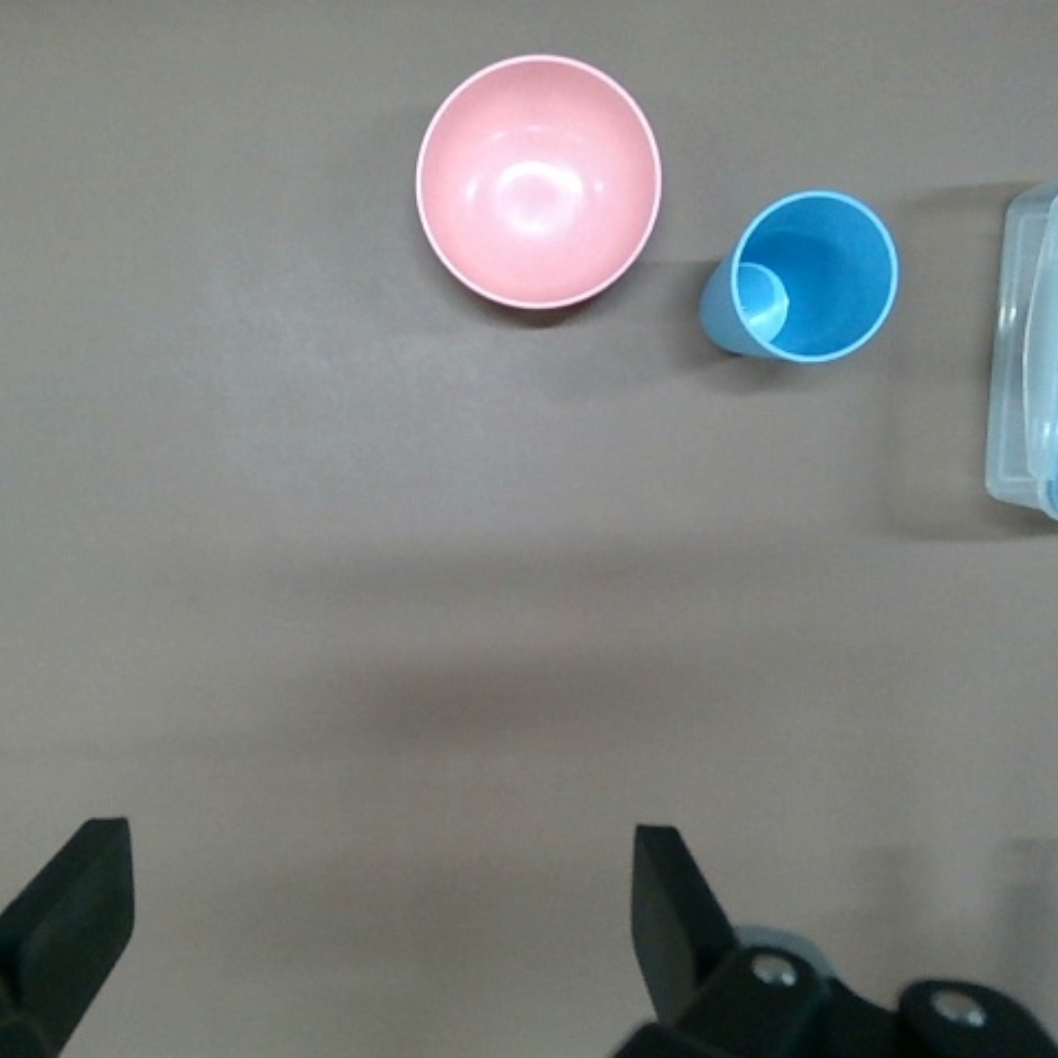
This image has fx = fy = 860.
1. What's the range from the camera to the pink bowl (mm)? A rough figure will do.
about 503 mm
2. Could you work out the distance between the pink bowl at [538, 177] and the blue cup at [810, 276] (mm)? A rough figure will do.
about 167 mm
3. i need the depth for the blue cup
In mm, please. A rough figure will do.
about 488 mm
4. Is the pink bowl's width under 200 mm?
yes
